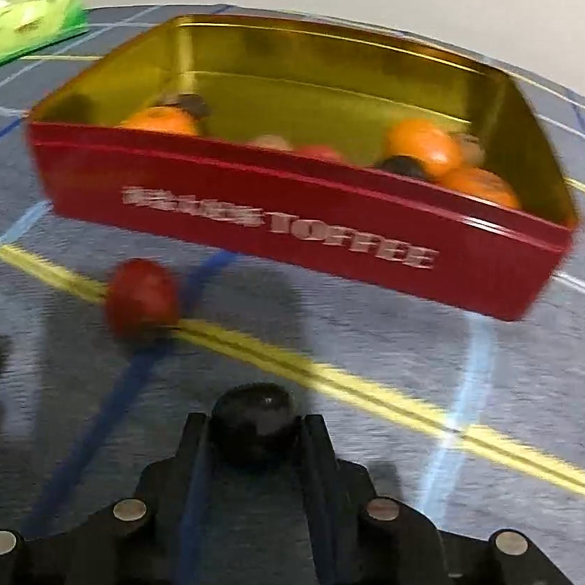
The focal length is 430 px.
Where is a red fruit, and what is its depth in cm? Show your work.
Pixel: (141, 301)
Edge pixels: (142, 259), (142, 341)
Apparent size = 341 - 259 = 82 px
True size ~ 2.7 cm
Distance from the camera = focal length * true size / apparent size = 430 * 2.7 / 82 = 14.2 cm
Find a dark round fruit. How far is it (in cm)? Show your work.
Pixel: (254, 422)
Edge pixels: (253, 384), (253, 469)
Apparent size = 469 - 384 = 85 px
True size ~ 2.3 cm
Distance from the camera = focal length * true size / apparent size = 430 * 2.3 / 85 = 11.6 cm
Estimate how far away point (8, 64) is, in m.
0.352
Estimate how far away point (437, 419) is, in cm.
13.2
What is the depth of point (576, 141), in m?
0.270
